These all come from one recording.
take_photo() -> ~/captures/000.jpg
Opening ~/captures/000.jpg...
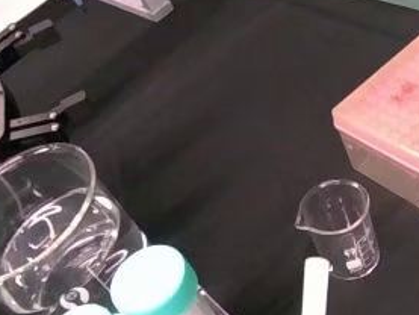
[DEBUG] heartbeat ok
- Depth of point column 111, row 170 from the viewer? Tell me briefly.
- The depth of point column 111, row 170 is 51.3 centimeters.
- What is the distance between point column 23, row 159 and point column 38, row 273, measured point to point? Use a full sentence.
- Measured in 3D, the distance from point column 23, row 159 to point column 38, row 273 is 8.4 centimeters.
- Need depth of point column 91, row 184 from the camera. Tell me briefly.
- The depth of point column 91, row 184 is 30.6 centimeters.
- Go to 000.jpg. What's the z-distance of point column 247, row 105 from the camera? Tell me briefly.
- Point column 247, row 105 sits 49.9 centimeters from the camera.
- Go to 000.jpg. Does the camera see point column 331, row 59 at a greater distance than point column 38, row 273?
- yes
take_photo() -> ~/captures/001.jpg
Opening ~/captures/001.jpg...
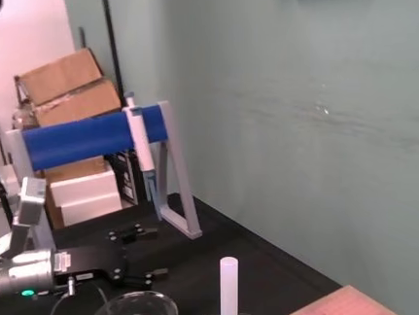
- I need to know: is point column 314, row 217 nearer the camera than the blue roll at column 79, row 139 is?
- no
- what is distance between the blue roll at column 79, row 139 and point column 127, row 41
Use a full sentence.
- As the crow flies, the blue roll at column 79, row 139 to point column 127, row 41 is 124.6 centimeters.
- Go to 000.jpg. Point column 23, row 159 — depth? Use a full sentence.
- The z-distance from the camera to point column 23, row 159 is 35.2 centimeters.
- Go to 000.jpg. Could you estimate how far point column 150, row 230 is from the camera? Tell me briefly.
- The camera depth at point column 150, row 230 is 44.3 centimeters.
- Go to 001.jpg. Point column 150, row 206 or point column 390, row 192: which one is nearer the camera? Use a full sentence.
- In the depth comparison of point column 150, row 206 and point column 390, row 192, the closer one is point column 390, row 192.
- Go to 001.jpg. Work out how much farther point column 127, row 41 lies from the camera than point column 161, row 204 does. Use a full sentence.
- The front-to-back separation from point column 161, row 204 back to point column 127, row 41 is 90.9 centimeters.
